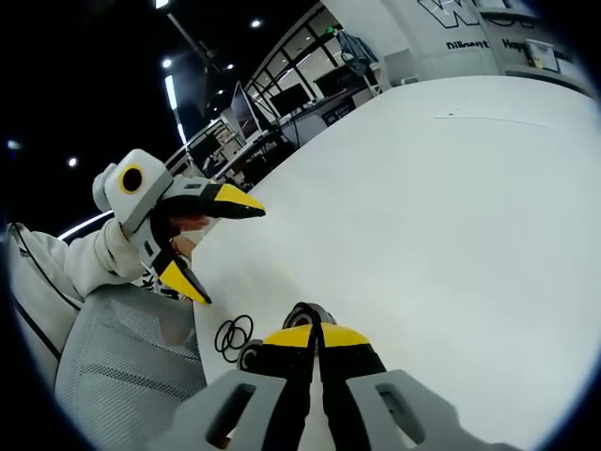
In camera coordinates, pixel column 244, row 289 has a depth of 24.3 cm.
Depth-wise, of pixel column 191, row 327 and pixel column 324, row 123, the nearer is pixel column 191, row 327.
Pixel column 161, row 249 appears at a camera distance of 14.7 cm.
